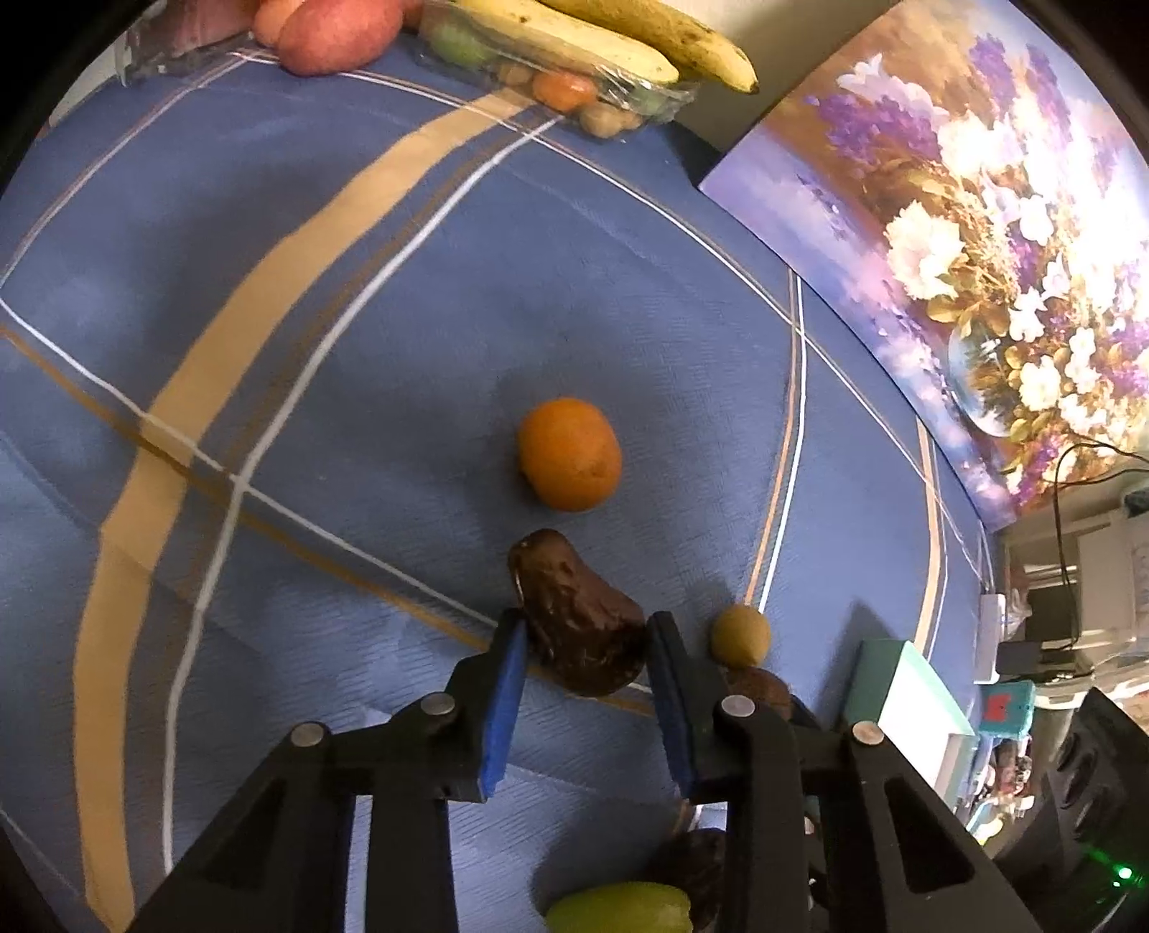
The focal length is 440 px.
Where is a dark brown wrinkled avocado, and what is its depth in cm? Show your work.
Location: (588, 629)
Edge pixels: (535, 650), (604, 581)
Size in pixels = √((604 − 535)² + (650 − 581)²) = 98 px
Real size ≈ 2.6 cm
Depth = focal length × real size ÷ size in pixels = 440 × 2.6 ÷ 98 = 11.7 cm
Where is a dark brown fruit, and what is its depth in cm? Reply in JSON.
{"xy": [688, 863], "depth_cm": 12.2}
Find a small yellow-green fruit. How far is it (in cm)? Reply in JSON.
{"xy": [740, 633], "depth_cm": 15.3}
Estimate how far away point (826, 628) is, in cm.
20.1
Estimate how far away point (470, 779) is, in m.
0.060
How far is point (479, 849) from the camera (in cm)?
11.1
